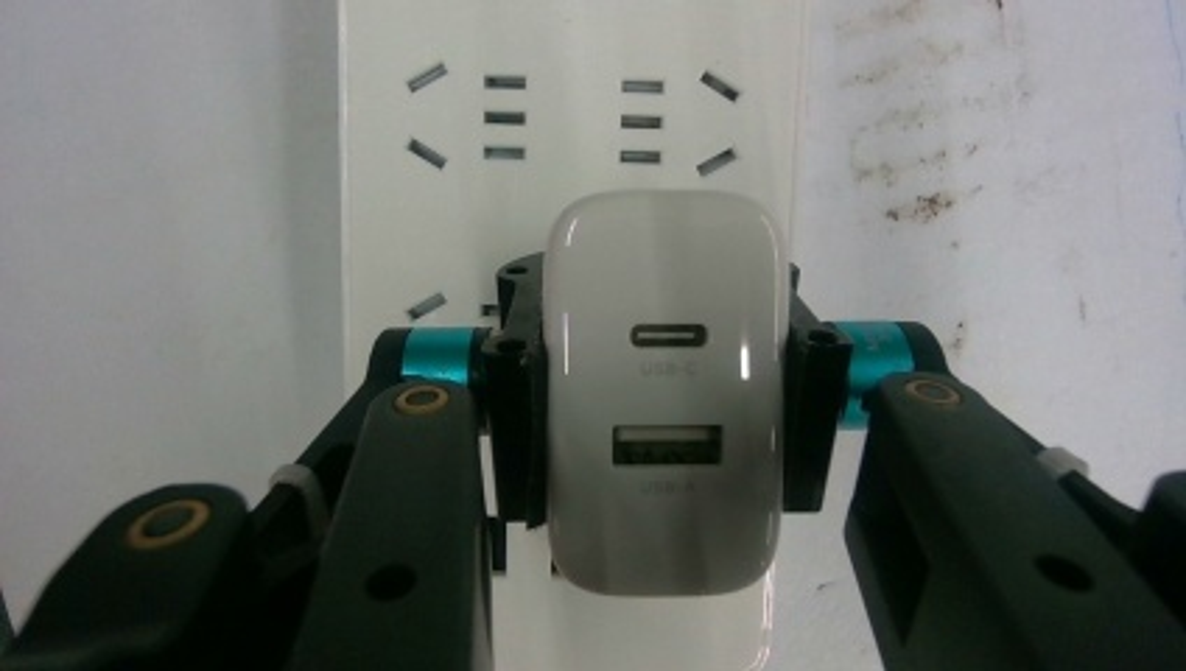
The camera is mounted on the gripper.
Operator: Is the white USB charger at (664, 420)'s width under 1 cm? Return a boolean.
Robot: false
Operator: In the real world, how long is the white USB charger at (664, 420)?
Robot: 5.0 cm
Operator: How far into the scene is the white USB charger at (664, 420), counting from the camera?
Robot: 7.4 cm
